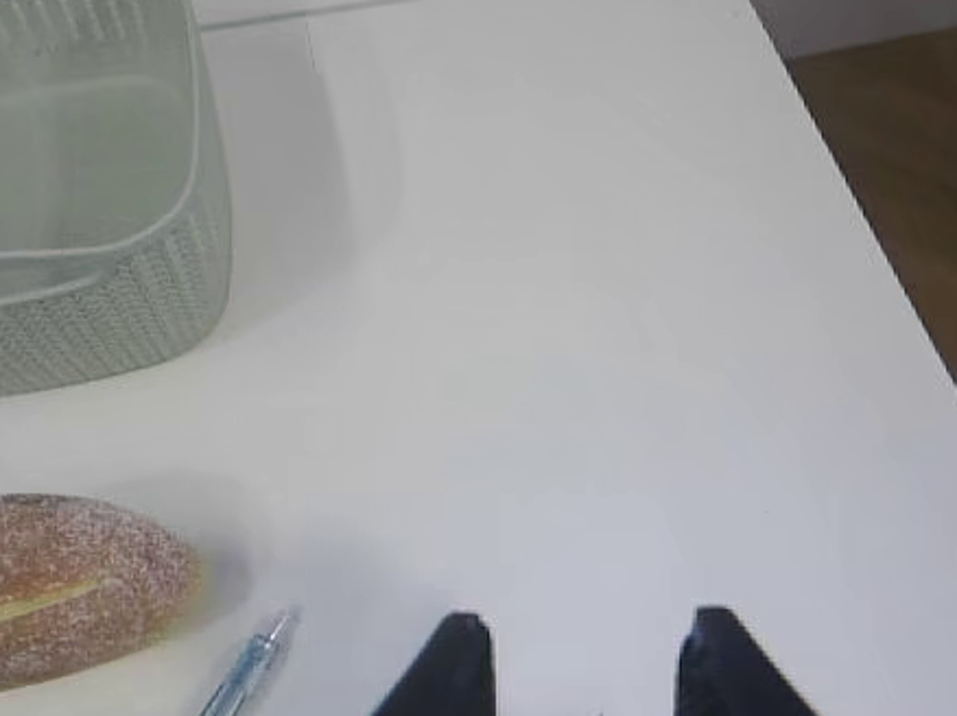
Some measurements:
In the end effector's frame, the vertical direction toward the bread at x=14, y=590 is down.
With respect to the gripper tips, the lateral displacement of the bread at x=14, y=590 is 0.177 meters left.
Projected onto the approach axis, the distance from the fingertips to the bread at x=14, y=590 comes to 0.196 meters.
